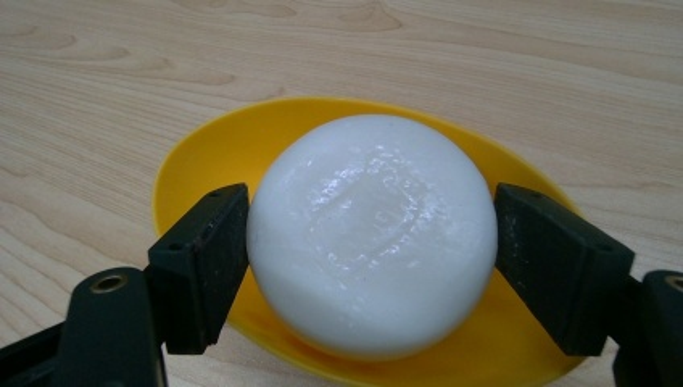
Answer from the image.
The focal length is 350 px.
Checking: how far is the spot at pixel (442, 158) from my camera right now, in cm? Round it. ~8 cm
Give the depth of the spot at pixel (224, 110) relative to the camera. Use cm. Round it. ~19 cm
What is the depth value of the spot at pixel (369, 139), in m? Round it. ~0.08 m
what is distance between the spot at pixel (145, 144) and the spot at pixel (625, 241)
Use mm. ~230 mm
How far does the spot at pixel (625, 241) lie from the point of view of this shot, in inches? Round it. ~5 in
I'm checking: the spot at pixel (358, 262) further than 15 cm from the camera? No
